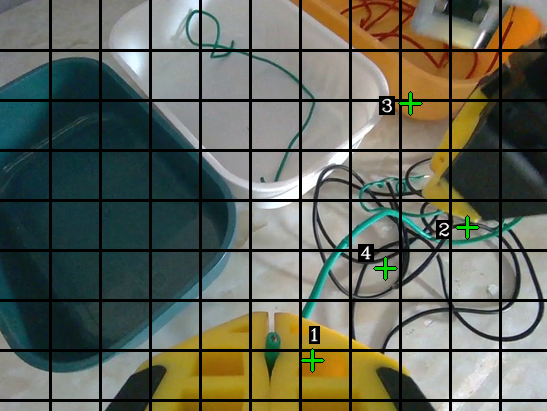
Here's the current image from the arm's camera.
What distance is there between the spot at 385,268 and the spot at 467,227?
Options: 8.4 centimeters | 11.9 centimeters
8.4 centimeters
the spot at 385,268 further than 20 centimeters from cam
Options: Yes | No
Yes
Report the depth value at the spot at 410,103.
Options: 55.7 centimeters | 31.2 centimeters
31.2 centimeters
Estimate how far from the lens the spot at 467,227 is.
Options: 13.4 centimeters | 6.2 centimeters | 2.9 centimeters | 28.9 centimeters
28.9 centimeters
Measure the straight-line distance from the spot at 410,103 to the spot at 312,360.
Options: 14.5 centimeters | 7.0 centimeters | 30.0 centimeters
30.0 centimeters
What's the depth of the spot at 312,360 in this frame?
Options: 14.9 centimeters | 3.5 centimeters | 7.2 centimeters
7.2 centimeters
